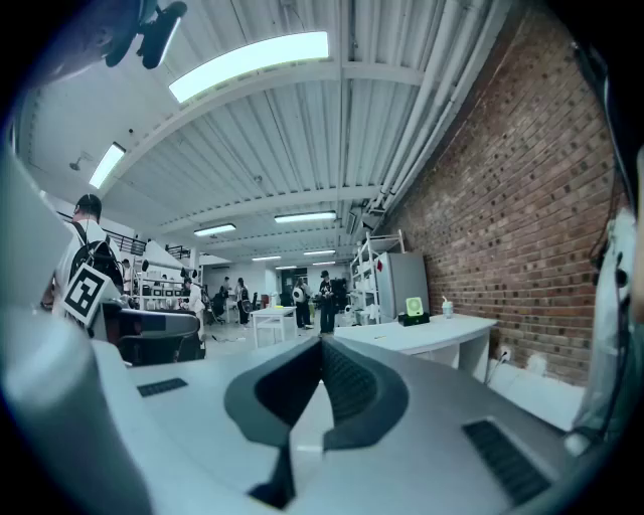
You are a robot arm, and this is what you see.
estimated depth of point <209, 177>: 1.98 m
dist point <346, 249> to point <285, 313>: 3.29 m
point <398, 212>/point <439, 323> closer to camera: point <439, 323>
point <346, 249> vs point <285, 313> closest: point <285, 313>
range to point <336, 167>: 2.18 m
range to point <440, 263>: 1.60 m
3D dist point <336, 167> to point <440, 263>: 2.02 m
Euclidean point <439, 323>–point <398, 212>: 2.14 m
